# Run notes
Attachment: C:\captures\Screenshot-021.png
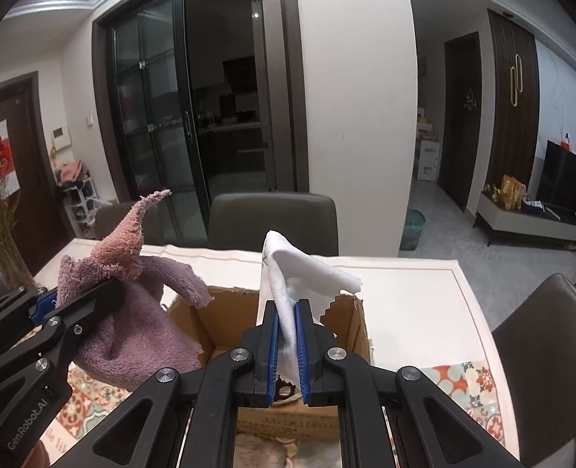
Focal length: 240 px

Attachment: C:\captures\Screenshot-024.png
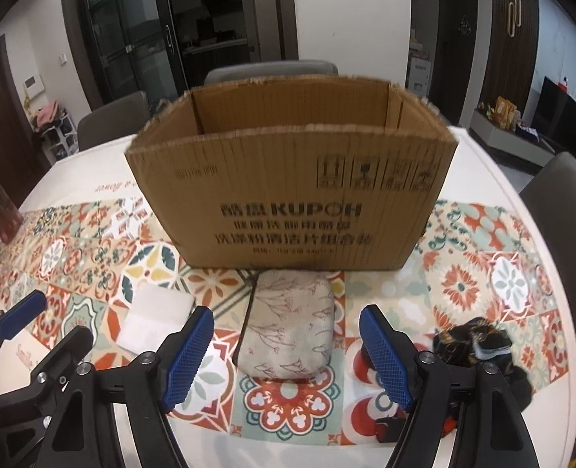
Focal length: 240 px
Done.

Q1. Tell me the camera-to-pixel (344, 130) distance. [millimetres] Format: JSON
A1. {"estimate_mm": 122}

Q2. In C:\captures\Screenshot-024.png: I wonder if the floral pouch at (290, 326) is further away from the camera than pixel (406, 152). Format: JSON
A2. {"estimate": true}

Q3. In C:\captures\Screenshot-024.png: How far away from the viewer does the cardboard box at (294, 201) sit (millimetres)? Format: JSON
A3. {"estimate_mm": 166}

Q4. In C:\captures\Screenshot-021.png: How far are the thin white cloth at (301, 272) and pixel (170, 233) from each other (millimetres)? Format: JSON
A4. {"estimate_mm": 2008}

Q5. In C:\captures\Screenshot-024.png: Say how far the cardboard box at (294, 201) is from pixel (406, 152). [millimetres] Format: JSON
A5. {"estimate_mm": 81}

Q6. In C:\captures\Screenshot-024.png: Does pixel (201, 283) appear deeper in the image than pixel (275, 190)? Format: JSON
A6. {"estimate": true}

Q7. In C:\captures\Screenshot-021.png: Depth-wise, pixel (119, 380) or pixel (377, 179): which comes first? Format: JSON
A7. {"estimate": "pixel (119, 380)"}

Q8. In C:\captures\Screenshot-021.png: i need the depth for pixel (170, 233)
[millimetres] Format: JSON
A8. {"estimate_mm": 1867}

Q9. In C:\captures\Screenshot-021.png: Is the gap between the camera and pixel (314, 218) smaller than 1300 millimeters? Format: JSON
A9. {"estimate": true}

